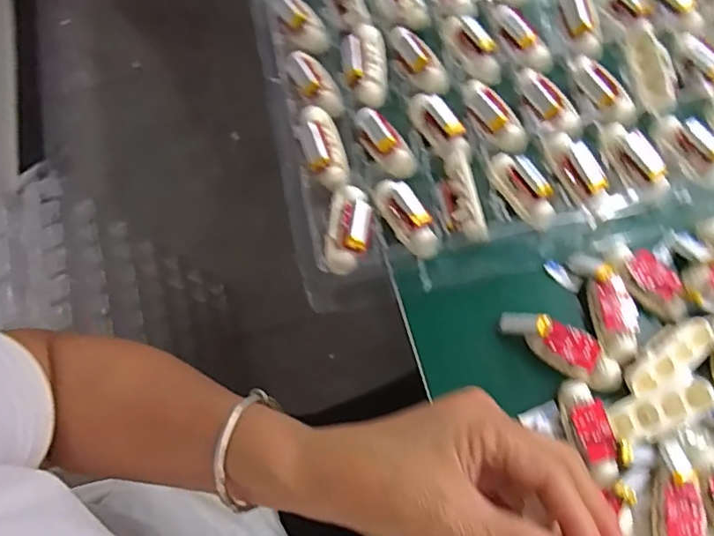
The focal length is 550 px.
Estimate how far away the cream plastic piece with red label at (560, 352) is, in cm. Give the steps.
Edge pixels: (504, 313), (617, 390)
Physical span: about 9.0 cm
Span in the image = sqrt((617 - 504)^2 + (390 - 313)^2) = 137 px
Distance = focal length * physical span / span in the image = 550 * 9.0 / 137 = 36.1 cm
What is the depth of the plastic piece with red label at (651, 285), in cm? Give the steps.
Edge pixels: (627, 250), (676, 322)
Physical span: about 6.0 cm
Span in the image = sqrt((676 - 627)^2 + (322 - 250)^2) = 87 px
Distance = focal length * physical span / span in the image = 550 * 6.0 / 87 = 37.9 cm
